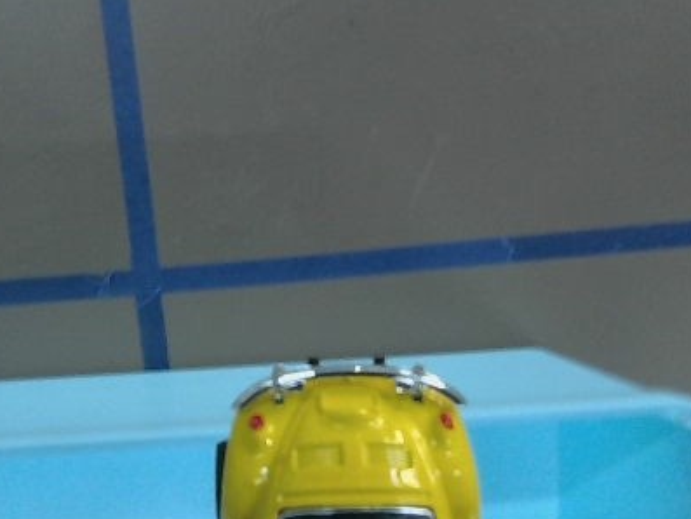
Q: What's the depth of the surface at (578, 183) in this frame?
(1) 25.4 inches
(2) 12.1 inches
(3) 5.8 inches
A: (2)
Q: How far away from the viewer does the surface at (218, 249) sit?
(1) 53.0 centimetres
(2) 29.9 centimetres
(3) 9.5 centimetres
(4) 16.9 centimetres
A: (2)
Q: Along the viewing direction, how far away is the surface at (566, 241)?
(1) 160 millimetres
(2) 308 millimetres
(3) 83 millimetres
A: (2)
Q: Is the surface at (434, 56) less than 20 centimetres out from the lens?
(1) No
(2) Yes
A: (1)
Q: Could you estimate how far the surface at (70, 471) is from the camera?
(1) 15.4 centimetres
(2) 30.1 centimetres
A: (2)
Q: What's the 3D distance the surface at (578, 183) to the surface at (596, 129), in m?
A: 0.020 metres
